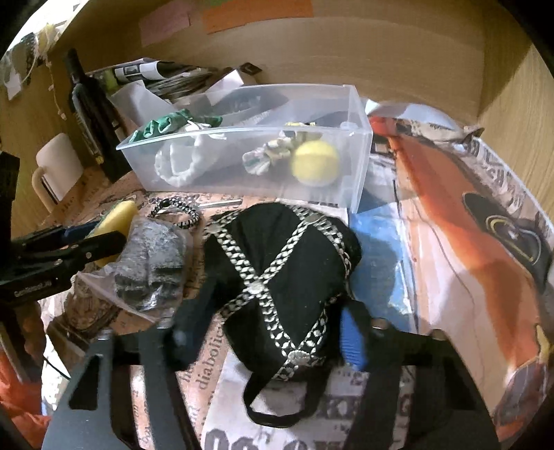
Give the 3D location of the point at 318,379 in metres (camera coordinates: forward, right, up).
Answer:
(0.089, 0.024, -0.078)

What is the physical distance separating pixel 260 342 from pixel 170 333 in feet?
0.135

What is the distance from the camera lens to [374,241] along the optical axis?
0.149 metres

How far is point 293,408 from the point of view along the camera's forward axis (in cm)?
8.0

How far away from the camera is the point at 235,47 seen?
0.285 metres

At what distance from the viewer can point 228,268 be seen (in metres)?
0.113

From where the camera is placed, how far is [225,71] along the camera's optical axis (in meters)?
0.284

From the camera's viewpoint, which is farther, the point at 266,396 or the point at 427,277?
the point at 427,277

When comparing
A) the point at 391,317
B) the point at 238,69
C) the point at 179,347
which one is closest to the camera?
the point at 179,347

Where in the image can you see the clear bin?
(249,162)

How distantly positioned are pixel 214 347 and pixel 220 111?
32.7 cm

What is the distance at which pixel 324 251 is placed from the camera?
105 mm

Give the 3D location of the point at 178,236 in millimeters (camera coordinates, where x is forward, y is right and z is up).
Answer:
(149, -70, -5)

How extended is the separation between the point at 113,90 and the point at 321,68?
1.213 feet

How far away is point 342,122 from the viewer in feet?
0.837

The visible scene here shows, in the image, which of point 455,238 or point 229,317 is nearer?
point 229,317

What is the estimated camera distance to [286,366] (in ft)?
0.263

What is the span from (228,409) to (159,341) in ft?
0.199
